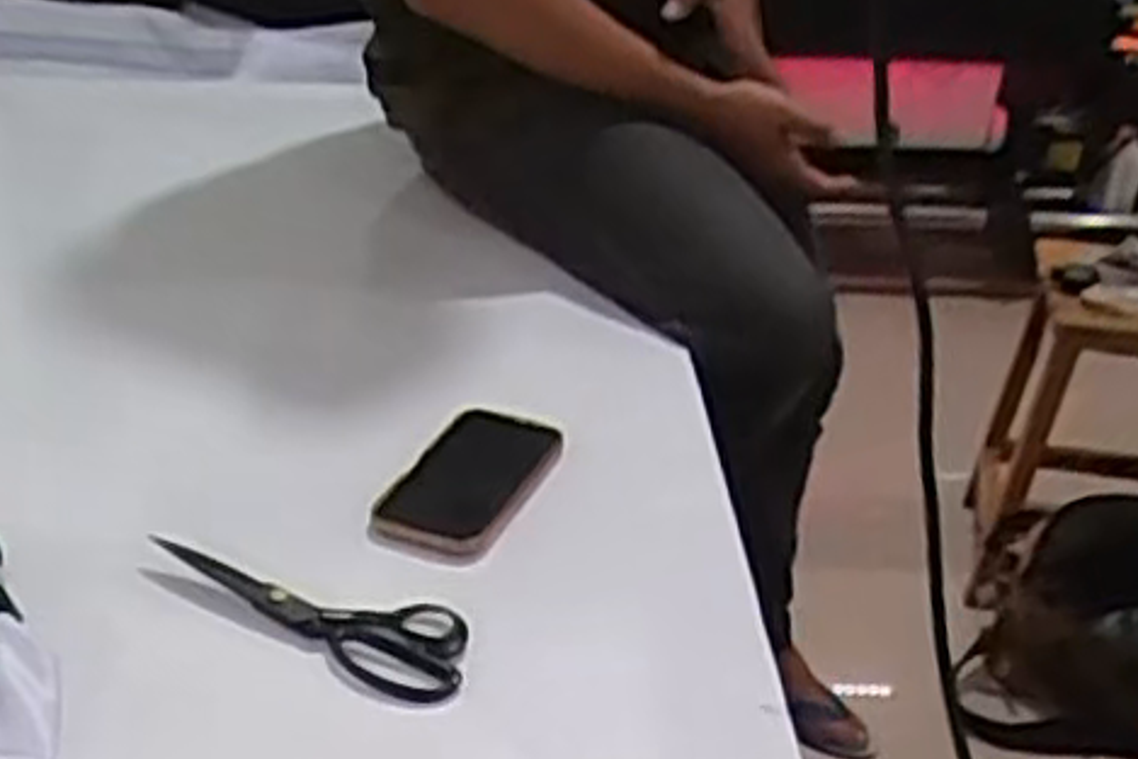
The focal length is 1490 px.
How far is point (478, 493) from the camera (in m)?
1.013
